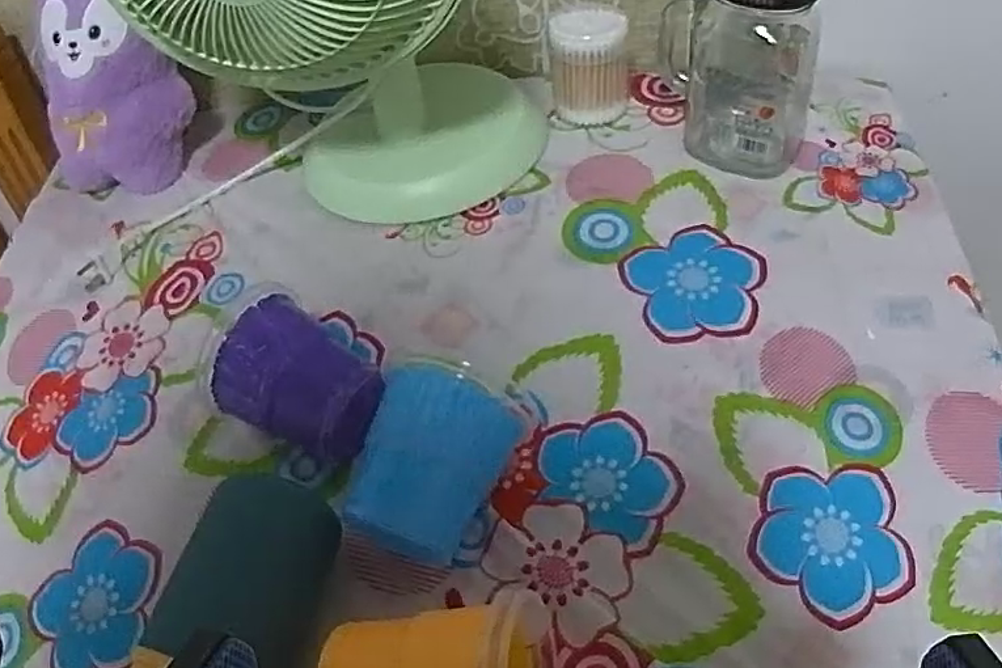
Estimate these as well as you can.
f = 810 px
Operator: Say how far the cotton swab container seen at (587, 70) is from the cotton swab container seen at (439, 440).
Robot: Approximately 31.5 cm.
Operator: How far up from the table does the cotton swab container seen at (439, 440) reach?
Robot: It's 6.8 cm tall.
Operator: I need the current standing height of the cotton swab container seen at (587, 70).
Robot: It's 7.5 cm tall.
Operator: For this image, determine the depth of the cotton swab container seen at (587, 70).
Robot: Approximately 52.4 cm.
